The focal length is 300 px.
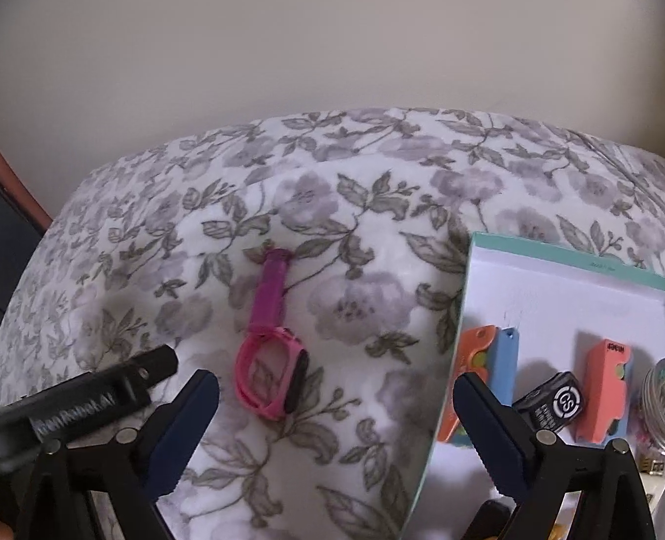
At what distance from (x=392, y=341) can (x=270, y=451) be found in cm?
11.1

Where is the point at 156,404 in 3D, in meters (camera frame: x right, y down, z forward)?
(-0.148, 0.110, 0.203)

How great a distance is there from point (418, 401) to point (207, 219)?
27.4 centimetres

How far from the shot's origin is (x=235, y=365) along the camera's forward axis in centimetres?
19.4

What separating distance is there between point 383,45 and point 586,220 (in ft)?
1.014

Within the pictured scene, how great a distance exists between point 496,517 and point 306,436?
0.413ft

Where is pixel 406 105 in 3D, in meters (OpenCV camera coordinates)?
(0.099, -0.224, 0.359)

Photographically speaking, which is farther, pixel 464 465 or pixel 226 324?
pixel 226 324

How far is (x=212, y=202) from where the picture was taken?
324 millimetres

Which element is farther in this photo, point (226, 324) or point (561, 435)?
point (226, 324)

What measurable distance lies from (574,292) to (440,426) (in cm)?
14.8

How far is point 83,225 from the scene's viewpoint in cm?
42.2

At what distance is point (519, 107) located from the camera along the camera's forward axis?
305 millimetres

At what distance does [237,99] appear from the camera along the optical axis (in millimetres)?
411

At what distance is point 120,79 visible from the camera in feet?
1.295

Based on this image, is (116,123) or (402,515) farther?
(116,123)

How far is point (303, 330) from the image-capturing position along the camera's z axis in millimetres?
214

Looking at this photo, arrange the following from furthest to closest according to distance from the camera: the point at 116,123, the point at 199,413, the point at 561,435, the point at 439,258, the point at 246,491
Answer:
the point at 116,123 → the point at 439,258 → the point at 246,491 → the point at 561,435 → the point at 199,413

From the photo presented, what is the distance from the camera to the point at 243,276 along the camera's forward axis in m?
0.253

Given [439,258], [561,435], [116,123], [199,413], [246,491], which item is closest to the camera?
[199,413]

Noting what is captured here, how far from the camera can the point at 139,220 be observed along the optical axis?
356mm

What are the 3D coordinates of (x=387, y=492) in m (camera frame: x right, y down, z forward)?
(0.033, 0.131, 0.142)

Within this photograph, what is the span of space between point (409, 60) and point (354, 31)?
8.0cm
